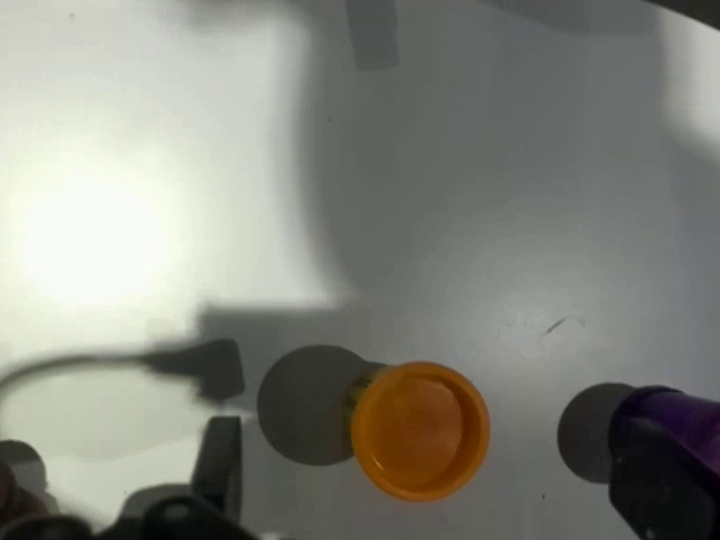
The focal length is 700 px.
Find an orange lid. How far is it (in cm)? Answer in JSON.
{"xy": [420, 418], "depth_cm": 24.9}
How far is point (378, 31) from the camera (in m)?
0.28
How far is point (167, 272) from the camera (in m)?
0.28
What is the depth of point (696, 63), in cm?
30.3
